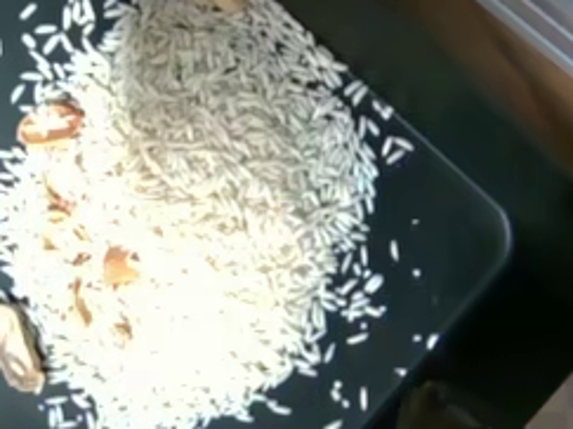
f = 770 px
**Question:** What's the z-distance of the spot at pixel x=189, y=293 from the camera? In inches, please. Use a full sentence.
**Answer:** From the lens, the spot at pixel x=189, y=293 is about 9.1 in away.

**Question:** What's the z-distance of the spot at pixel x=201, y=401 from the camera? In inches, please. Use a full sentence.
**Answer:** From the lens, the spot at pixel x=201, y=401 is about 9.5 in away.

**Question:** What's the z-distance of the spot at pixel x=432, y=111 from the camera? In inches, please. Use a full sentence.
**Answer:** From the lens, the spot at pixel x=432, y=111 is about 9.2 in away.

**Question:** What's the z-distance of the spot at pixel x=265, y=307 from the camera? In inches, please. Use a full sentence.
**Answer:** From the lens, the spot at pixel x=265, y=307 is about 9.4 in away.

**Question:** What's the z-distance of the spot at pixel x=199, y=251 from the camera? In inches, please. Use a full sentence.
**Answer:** From the lens, the spot at pixel x=199, y=251 is about 9.0 in away.

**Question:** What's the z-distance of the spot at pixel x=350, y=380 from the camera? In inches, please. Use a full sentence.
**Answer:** From the lens, the spot at pixel x=350, y=380 is about 10.0 in away.

